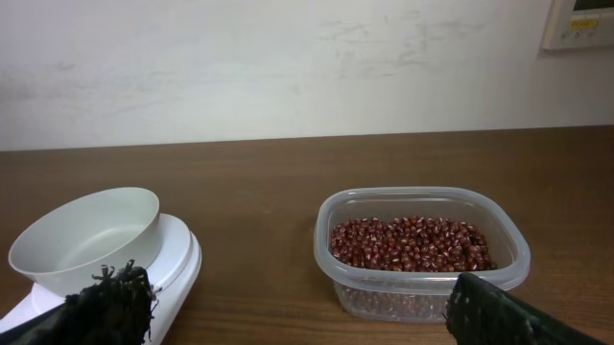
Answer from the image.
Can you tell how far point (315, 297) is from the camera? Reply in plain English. 293 mm from the camera.
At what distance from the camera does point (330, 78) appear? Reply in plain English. It's 570 mm away.
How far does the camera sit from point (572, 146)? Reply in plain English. I'd say 504 mm.
